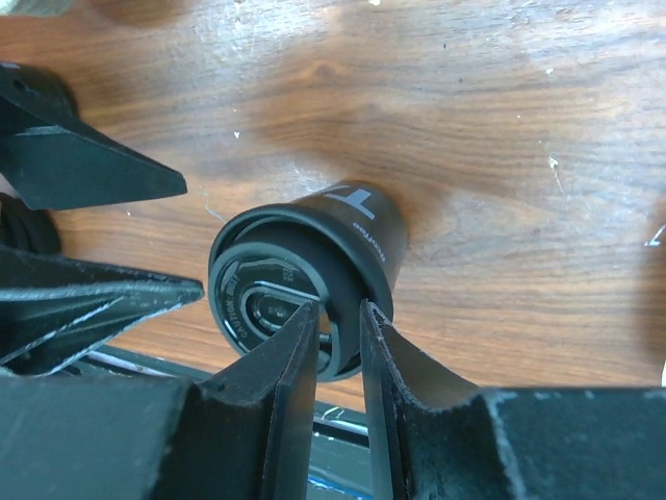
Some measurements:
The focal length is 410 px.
3D dist the spot at pixel <49, 472> to the spot at pixel <432, 336> (m): 0.264
the spot at pixel <394, 358> distance from the spot at pixel <314, 102> (m): 0.190
estimated 3D distance, the spot at pixel <438, 177> to the spot at pixel <485, 123> (m): 0.037
